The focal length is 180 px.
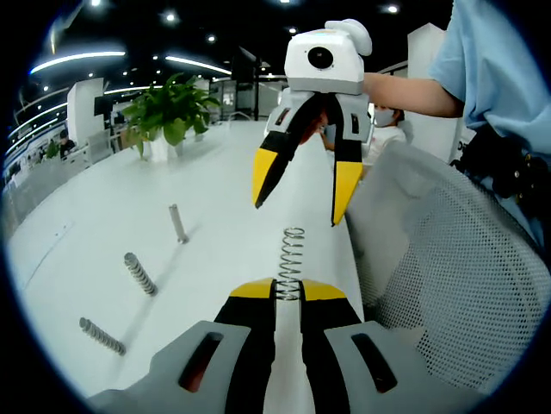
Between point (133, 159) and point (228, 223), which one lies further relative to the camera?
point (133, 159)

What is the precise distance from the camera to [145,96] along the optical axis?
41.5 centimetres

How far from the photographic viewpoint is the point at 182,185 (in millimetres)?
385

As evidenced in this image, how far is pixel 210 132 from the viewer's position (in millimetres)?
1065

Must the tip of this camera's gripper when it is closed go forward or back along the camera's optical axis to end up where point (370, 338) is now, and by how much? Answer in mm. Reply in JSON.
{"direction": "back", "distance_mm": 68}

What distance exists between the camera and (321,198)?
0.361 m

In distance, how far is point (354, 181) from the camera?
13.2cm

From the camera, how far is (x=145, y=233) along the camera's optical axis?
232 millimetres

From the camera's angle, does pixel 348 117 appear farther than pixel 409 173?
No

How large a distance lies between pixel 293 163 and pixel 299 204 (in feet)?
0.793

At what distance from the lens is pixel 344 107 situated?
0.150 metres

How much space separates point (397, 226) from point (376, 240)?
0.036 metres

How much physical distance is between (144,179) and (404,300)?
2.027ft

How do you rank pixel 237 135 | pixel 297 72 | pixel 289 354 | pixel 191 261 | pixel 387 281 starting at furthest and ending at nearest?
pixel 237 135, pixel 191 261, pixel 387 281, pixel 297 72, pixel 289 354

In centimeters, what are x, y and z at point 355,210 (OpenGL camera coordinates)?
(12.6, -1.6, -30.0)

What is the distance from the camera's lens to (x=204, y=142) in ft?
2.596

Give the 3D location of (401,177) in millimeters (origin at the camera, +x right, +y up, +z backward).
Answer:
(175, 36, -227)

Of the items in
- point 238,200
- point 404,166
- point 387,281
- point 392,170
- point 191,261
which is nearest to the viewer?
point 387,281

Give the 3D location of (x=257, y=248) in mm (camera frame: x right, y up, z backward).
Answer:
(-33, -62, -234)

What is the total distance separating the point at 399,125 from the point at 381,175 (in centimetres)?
91.2

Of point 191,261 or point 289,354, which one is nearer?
point 289,354

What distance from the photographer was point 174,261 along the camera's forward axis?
196mm

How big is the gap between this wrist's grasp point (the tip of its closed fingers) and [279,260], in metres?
0.103

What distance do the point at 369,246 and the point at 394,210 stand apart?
6.2 centimetres

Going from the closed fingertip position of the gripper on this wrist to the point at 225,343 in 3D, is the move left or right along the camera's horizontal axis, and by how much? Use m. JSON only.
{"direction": "left", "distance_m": 0.024}

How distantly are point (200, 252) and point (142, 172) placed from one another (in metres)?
0.452

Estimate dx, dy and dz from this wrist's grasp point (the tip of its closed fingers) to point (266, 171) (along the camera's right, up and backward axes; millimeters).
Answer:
(-17, 84, -37)
